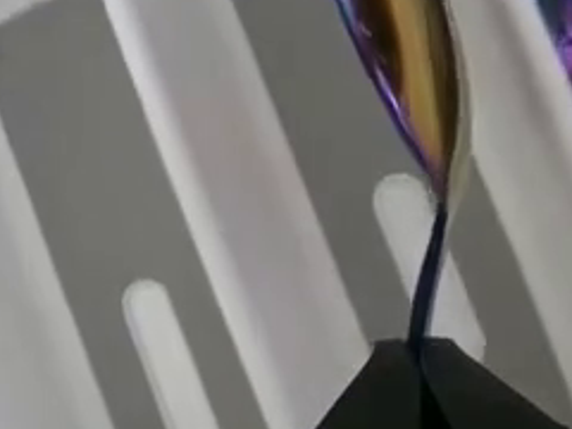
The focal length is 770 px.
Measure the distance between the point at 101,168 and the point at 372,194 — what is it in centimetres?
5.9

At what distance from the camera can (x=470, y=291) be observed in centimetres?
15.3

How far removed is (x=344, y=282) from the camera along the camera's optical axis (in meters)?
0.155

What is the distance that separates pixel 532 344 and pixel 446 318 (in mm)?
18

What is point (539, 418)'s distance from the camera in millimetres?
77

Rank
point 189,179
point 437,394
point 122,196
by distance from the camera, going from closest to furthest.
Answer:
point 437,394
point 189,179
point 122,196

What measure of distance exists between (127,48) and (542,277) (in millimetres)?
87

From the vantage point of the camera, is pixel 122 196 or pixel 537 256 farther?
pixel 122 196

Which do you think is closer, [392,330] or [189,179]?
[189,179]

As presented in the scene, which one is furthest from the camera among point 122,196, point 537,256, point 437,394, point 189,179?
point 122,196

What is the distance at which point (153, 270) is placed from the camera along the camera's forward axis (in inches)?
6.61

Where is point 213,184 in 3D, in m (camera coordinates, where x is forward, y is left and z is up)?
(0.130, 0.012, 0.005)

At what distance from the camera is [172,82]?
0.130 metres

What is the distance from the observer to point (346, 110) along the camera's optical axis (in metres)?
0.161

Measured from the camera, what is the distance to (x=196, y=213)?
0.125m

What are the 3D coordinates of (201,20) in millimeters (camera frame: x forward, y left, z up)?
(151, 16, 37)

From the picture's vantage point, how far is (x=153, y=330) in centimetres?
16.7

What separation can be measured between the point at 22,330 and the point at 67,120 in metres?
0.046

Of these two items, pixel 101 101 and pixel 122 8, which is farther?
pixel 101 101

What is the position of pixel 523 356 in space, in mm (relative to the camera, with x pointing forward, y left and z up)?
(149, -47, -28)

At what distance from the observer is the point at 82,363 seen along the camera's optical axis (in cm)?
16.6

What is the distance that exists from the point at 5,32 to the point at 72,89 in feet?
0.060
